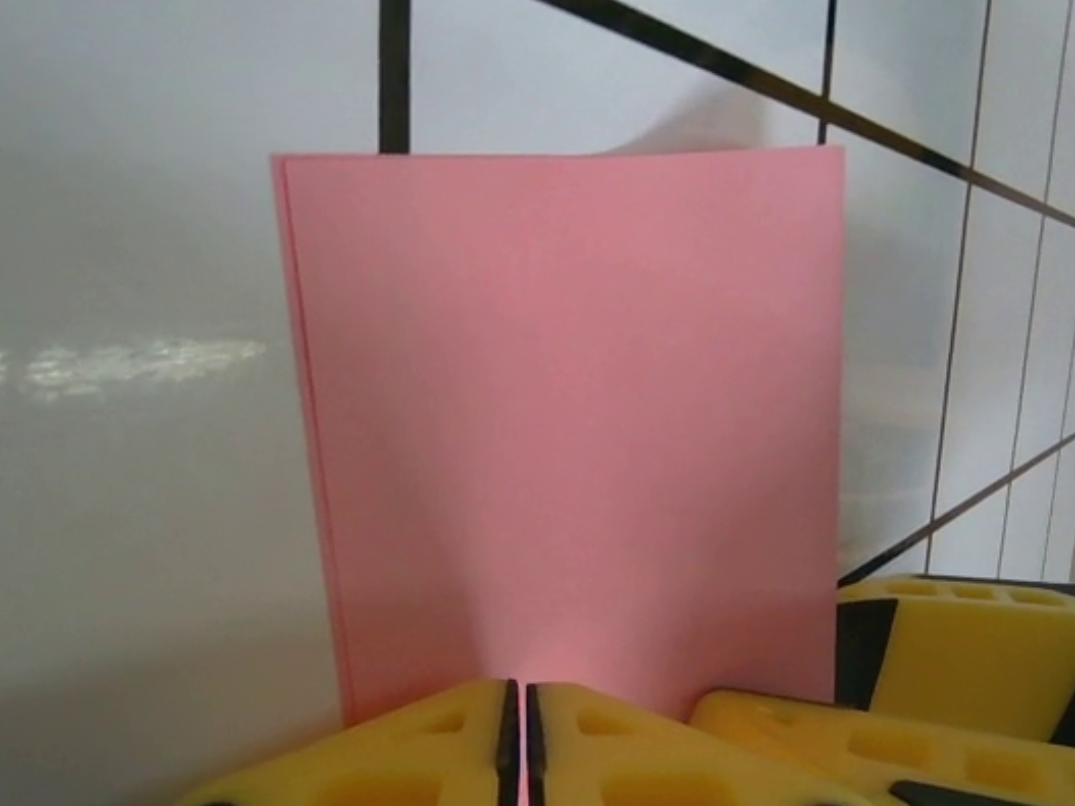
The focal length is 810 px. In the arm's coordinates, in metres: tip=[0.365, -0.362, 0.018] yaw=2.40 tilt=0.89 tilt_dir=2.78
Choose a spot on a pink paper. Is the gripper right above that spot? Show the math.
Pink paper: pixel (568, 368)
Going straight down, the gripper lands at: (479, 696)
Gap right in the picture ≈ 0.014 m
Gap up in the picture ≈ 0.039 m
Picture right, in the arm's axes = (cos(yaw), sin(yaw)) = (cos(2.40), sin(2.40)) = (-0.737, 0.675)
Picture up, in the arm's axes = (-sin(yaw), cos(yaw)) = (-0.675, -0.737)
Move = gap right × picture right + gap up × picture up = 0.014 × (-0.737, 0.675) + 0.039 × (-0.675, -0.737) = (-0.037, -0.019) m
New position = tip + move = (0.365, -0.362) + (-0.037, -0.019) = (0.328, -0.381) m
Distance to move = √((-0.037)² + (-0.019)²) = 0.042 m
Lined up (within 0.02 m)? 0.042 ≥ 0.02, so no
